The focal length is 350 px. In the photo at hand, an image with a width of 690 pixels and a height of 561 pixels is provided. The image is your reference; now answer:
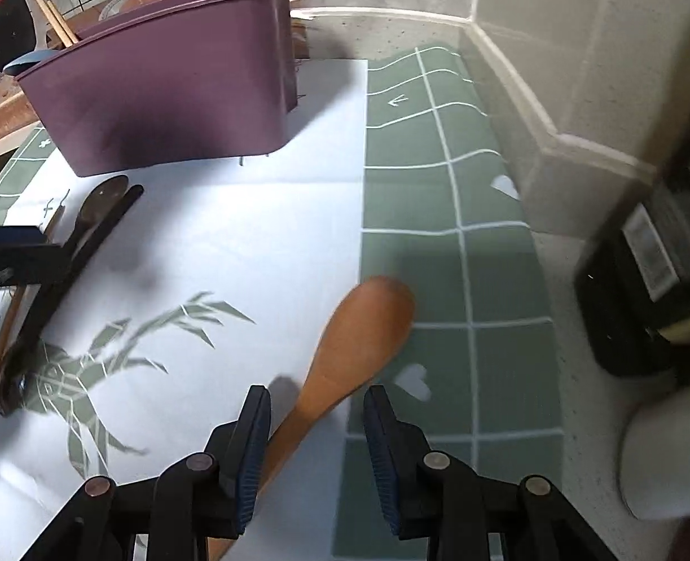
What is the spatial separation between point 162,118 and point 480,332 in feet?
0.68

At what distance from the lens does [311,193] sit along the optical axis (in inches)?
7.16

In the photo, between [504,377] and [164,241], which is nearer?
[504,377]

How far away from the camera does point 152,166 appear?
20.3 centimetres

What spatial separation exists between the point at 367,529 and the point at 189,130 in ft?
0.73

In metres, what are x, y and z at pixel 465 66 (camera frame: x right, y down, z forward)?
(0.101, -0.176, 0.234)

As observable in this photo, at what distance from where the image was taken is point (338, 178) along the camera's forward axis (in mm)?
188

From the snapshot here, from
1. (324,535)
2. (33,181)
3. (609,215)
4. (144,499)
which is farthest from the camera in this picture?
(33,181)

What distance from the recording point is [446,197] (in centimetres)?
16.9

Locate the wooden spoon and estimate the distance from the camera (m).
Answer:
[351,340], 0.130 m

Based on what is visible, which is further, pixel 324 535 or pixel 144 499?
pixel 324 535

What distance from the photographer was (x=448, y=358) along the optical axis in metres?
0.13

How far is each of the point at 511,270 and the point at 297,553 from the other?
14.3 centimetres

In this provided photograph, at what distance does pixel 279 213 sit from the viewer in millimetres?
175

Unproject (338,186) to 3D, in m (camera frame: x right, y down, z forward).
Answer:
(-0.003, -0.051, 0.184)

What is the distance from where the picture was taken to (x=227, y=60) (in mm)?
147

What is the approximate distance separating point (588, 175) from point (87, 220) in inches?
11.38

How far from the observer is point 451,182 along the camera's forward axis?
17.3cm
